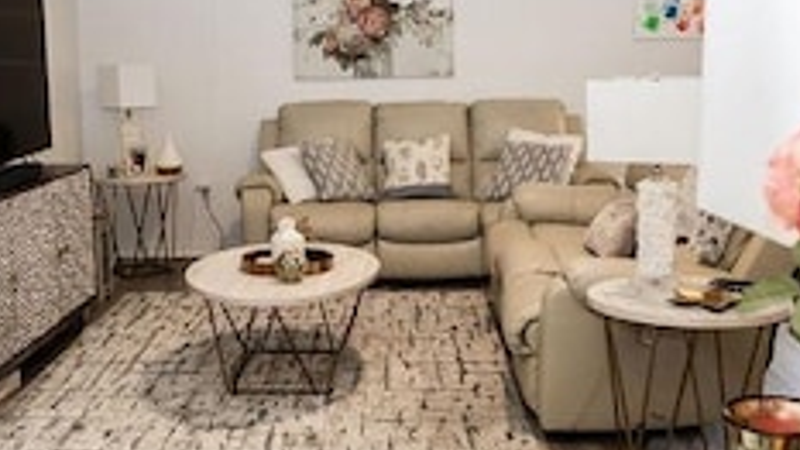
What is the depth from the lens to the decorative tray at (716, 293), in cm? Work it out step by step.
Edge pixels: (671, 294), (745, 294)
Real size parallel to the image plane ≈ 21.5 cm
Size in the image = 745 − 671 = 74 px
Focal length ≈ 1210 px
Distance = focal length × real size / size in the image = 1210 × 21.5 / 74 = 351.6 cm
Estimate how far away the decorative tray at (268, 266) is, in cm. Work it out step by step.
Edge pixels: (240, 264), (333, 262)
Real size parallel to the image plane ≈ 37.4 cm
Size in the image = √((333 − 240)² + (264 − 262)²) = 93 px
Distance = focal length × real size / size in the image = 1210 × 37.4 / 93 = 486.6 cm
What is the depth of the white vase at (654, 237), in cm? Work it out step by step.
Edge pixels: (658, 176), (656, 284)
Real size parallel to the image plane ≈ 33.1 cm
Size in the image = √((658 − 656)² + (284 − 176)²) = 108 px
Distance = focal length × real size / size in the image = 1210 × 33.1 / 108 = 370.8 cm
